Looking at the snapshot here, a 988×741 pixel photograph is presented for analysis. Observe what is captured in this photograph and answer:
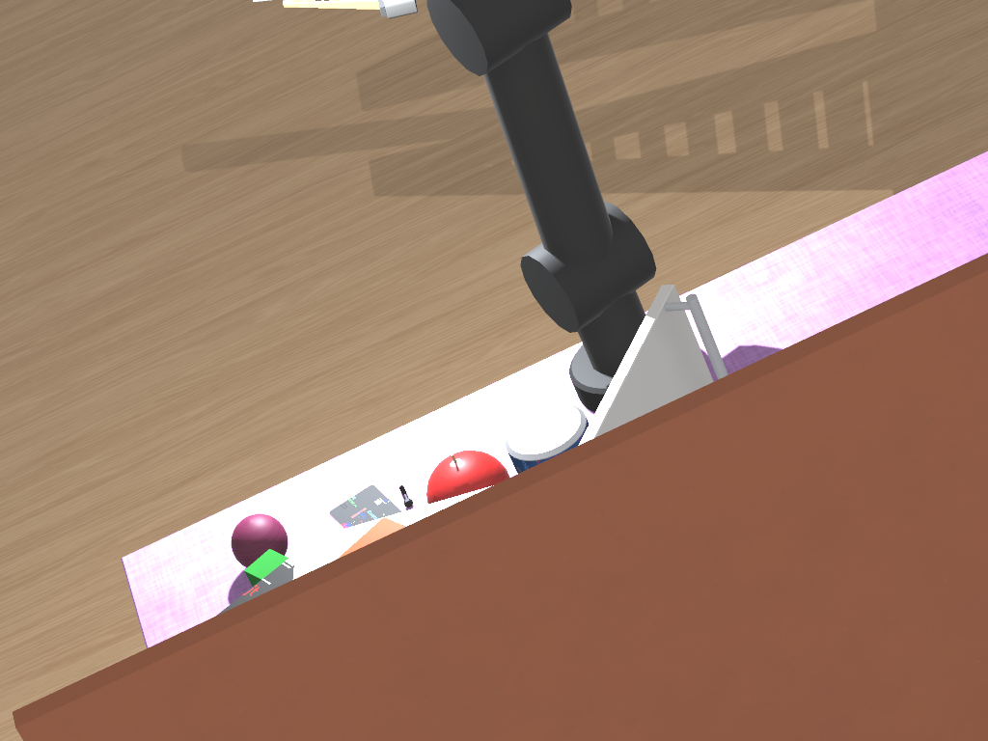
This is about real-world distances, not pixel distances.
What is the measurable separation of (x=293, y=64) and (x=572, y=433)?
305.8cm

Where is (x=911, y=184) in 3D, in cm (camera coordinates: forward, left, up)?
(506.2, -65.3, 29.1)

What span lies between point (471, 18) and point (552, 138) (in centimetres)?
17.3

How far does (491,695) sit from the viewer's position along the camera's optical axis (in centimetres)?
239.7

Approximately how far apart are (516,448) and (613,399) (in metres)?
0.226

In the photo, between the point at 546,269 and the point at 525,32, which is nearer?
the point at 525,32

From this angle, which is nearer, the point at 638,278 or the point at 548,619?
the point at 548,619

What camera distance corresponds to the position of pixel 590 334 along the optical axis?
3.203m

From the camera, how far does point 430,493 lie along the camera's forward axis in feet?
10.270

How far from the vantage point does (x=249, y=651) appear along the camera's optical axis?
7.622ft

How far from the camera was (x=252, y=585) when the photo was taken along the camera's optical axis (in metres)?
3.196

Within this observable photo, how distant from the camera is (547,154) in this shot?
3.052 meters

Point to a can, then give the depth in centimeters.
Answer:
(545, 434), 318.7 centimeters

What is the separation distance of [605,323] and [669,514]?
0.845 m

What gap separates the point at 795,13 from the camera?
560.7cm

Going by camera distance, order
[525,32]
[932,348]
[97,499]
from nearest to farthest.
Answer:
[932,348] < [525,32] < [97,499]

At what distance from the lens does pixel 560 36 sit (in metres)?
5.843

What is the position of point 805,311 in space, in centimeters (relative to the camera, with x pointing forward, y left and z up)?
(325.9, -31.4, 6.0)
